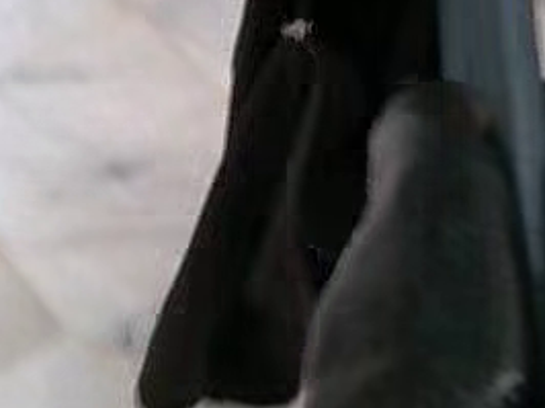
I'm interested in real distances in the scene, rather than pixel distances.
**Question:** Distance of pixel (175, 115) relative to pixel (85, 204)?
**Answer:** 153 millimetres

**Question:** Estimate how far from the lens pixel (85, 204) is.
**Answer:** 962 millimetres

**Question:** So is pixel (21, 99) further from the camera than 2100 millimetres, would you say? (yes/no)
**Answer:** no

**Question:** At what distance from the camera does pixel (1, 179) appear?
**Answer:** 978 millimetres

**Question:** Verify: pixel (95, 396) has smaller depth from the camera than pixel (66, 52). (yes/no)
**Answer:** yes

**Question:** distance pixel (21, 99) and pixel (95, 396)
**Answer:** 385 millimetres

